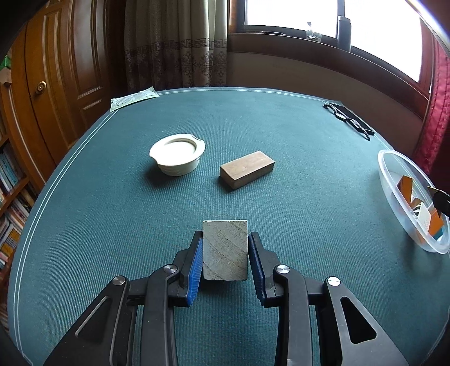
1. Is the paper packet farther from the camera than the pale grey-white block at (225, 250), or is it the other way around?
paper packet
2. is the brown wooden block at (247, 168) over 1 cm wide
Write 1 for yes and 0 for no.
1
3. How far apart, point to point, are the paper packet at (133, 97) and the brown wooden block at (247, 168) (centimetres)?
44
